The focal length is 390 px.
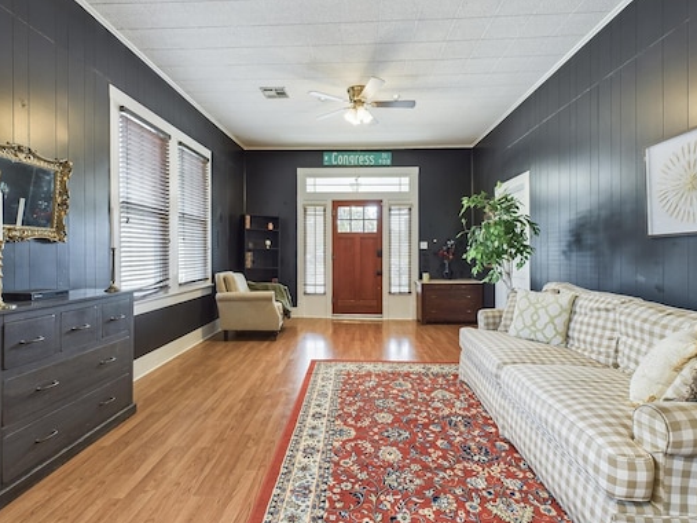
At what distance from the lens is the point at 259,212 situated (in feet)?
23.2

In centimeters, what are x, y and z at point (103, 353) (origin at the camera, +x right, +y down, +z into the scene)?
(-159, 59, 246)

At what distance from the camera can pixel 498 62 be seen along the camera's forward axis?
151 inches

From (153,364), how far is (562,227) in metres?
4.34

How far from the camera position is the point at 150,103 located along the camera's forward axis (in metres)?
3.81

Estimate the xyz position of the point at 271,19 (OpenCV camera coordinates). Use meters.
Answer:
(-0.62, -1.93, 3.05)

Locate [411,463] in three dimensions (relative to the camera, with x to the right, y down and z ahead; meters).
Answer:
(0.35, 1.13, 2.20)

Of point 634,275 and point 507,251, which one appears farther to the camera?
point 507,251

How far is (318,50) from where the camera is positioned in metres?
3.52

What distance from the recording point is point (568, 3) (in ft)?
9.58

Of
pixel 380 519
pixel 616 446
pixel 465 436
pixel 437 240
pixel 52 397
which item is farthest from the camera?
pixel 437 240

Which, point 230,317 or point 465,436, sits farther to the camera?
point 230,317

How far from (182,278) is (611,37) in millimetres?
4753

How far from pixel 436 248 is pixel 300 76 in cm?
401

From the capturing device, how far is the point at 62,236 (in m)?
2.59

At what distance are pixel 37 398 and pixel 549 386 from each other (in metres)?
2.64

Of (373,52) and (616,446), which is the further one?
(373,52)

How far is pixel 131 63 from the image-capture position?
3483 mm

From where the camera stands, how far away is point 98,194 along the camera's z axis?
306 cm

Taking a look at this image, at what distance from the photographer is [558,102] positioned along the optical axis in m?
3.92

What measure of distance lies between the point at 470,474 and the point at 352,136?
5.31 m

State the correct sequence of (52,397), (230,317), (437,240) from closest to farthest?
(52,397) → (230,317) → (437,240)

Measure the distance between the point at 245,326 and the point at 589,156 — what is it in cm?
428
